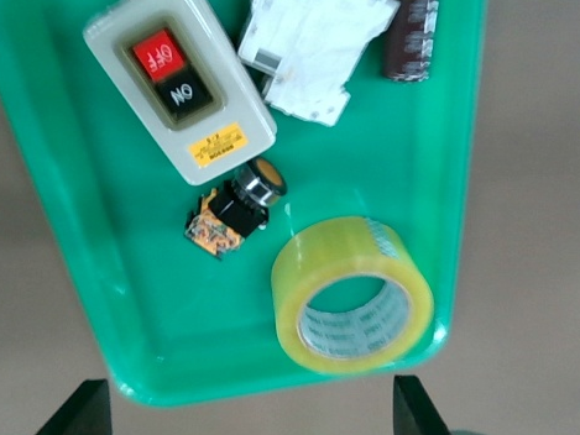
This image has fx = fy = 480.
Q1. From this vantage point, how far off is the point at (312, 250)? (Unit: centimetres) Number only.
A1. 33.0

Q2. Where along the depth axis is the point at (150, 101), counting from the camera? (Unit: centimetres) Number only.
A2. 23.7

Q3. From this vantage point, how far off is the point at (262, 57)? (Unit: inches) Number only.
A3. 9.8

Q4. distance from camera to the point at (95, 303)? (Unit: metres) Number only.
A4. 0.326

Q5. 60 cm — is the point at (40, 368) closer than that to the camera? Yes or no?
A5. yes

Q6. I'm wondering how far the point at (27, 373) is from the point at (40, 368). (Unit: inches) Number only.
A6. 0.5

